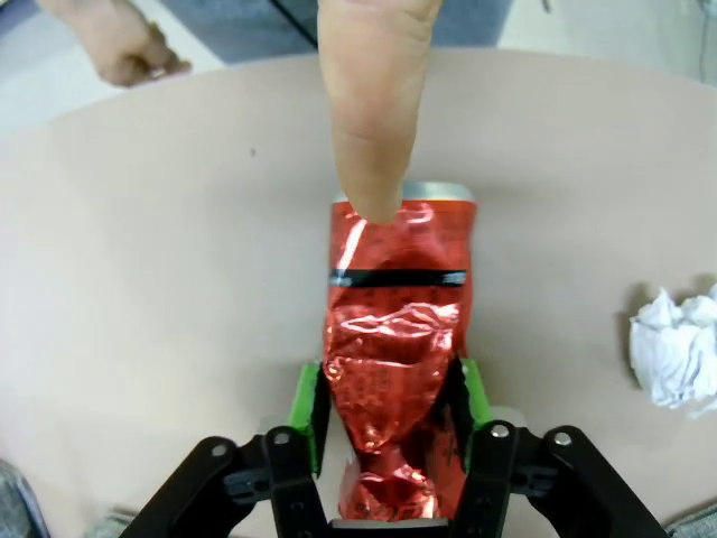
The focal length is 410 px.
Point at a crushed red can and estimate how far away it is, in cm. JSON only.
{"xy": [399, 280], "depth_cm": 13.2}
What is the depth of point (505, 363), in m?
0.163
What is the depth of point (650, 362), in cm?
13.7
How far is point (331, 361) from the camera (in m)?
0.137
